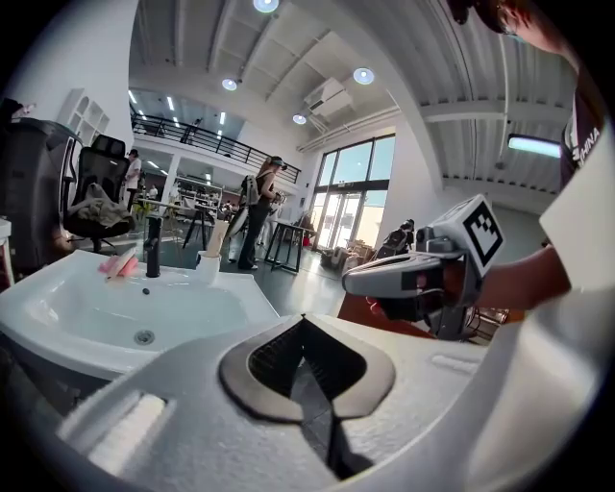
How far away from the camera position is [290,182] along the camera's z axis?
21.410 ft

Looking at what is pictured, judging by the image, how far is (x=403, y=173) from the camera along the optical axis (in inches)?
117.81

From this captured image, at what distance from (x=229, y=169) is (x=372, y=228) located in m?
5.359

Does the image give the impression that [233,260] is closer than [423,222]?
Yes

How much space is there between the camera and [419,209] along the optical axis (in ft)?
8.752

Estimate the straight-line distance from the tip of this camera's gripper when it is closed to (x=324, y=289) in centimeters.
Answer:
196.0

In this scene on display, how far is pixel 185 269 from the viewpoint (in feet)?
1.351

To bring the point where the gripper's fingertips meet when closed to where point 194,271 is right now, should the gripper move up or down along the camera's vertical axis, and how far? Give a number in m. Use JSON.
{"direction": "down", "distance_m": 0.038}

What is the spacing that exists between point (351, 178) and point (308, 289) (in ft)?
14.298

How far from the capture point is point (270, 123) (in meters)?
5.150

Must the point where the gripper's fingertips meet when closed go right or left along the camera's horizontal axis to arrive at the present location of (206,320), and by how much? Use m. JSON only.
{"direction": "left", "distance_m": 0.223}

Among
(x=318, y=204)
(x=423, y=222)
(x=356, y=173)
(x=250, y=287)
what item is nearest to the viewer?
(x=250, y=287)

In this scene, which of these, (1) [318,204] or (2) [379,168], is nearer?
(2) [379,168]

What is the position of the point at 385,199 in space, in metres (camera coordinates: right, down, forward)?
(2.207, -1.268, 3.657)

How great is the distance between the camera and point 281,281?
186.5 centimetres

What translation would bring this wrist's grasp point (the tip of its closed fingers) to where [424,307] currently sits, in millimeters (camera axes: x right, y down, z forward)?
(132, 21, 27)

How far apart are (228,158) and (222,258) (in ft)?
14.857

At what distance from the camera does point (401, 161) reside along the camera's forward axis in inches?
119.35

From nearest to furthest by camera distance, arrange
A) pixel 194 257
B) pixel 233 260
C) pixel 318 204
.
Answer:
pixel 194 257 → pixel 233 260 → pixel 318 204

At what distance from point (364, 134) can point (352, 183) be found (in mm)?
1790

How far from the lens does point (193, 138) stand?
3.885 metres

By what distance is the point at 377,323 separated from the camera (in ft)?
2.705

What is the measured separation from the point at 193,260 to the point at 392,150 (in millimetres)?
5367

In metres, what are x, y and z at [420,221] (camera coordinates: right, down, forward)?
(2.446, -0.502, 2.636)

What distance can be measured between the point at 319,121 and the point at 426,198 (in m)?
4.975

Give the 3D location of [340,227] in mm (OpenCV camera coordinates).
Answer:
(1161, -599, 4848)

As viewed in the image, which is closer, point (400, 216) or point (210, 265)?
point (210, 265)
